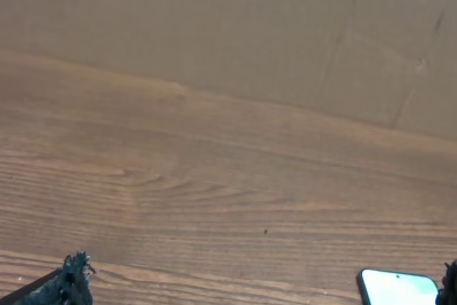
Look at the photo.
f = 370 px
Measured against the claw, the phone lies right.
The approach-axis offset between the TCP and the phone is 16.4 centimeters.
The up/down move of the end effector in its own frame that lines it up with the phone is 17.8 centimeters down.
